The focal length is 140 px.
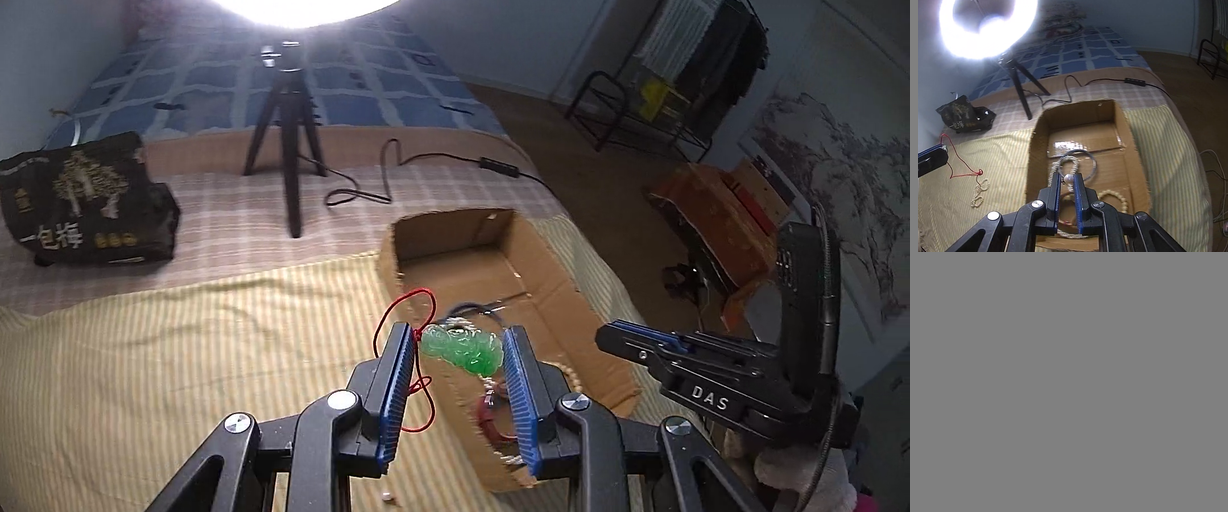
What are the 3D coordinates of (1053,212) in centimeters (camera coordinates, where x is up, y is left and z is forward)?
(-4.9, 1.1, 7.0)

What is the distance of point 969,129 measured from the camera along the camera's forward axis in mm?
410

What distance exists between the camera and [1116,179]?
9.39 inches

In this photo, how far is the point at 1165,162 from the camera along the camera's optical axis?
0.771ft

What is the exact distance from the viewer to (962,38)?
23.5cm

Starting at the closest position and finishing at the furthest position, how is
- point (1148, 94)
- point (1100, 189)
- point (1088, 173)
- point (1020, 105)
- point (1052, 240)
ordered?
point (1052, 240) < point (1100, 189) < point (1088, 173) < point (1148, 94) < point (1020, 105)

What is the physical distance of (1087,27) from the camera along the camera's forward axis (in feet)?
4.017

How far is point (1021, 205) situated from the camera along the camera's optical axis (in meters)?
0.236

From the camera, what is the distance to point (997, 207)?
238mm

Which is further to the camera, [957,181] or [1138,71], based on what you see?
[1138,71]

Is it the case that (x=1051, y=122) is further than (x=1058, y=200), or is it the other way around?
(x=1051, y=122)

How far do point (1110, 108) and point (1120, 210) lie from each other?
203mm

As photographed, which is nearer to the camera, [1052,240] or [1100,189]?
[1052,240]

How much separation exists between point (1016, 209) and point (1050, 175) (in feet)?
0.336

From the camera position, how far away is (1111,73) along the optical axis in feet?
1.582

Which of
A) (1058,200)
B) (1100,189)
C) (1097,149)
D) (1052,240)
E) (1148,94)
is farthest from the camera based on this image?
(1148,94)

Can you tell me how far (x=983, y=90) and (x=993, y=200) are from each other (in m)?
0.665

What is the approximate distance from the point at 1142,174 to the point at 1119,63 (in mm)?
513

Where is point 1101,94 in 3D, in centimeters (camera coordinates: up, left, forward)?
(9.5, -8.5, 40.9)

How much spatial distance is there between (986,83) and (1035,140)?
730 millimetres

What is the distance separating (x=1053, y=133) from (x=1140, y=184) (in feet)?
0.725

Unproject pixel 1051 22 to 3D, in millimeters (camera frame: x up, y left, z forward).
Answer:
(755, 140, 819)

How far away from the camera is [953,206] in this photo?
243 mm
